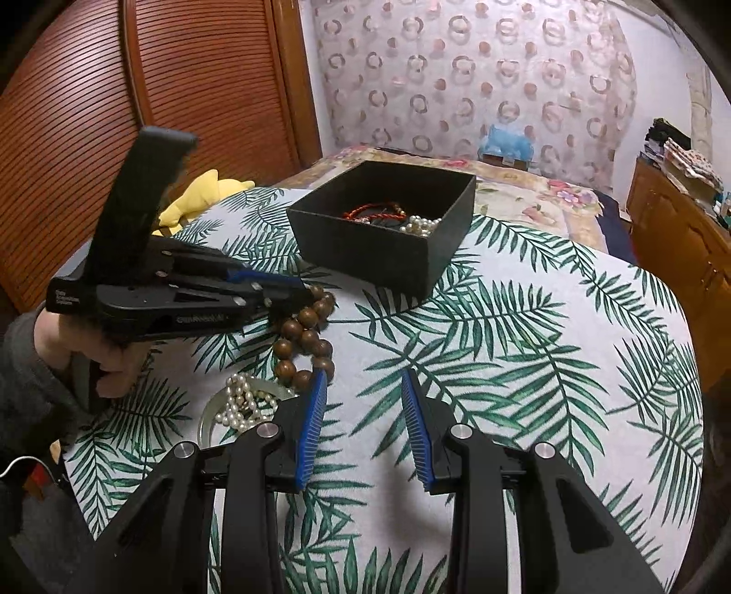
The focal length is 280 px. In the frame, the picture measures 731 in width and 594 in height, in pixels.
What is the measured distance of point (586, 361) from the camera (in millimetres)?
149

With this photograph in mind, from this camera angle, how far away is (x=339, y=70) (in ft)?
5.19

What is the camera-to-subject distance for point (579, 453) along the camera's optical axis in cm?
11.0

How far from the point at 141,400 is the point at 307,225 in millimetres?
206

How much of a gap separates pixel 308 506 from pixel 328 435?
0.144ft

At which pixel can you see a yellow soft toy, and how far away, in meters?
(201, 194), 0.610 meters

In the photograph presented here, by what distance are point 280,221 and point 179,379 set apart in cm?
22.3

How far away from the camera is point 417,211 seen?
0.28 m

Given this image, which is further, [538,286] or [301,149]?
[301,149]

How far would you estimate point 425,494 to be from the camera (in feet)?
0.39

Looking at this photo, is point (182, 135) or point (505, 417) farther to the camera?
point (505, 417)

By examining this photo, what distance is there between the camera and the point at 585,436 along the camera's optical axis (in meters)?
0.12

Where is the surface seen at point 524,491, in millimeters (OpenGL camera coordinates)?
(47, -54, -60)

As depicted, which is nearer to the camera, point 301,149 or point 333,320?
point 333,320

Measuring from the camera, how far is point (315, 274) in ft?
0.81

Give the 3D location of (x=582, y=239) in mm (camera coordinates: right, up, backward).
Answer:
(725, 230, -707)

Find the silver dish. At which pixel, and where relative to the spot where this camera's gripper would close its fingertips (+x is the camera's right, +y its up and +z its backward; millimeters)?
(208, 418), offset (-103, -35, -24)

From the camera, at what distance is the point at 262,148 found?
106.0cm

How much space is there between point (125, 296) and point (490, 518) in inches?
6.14
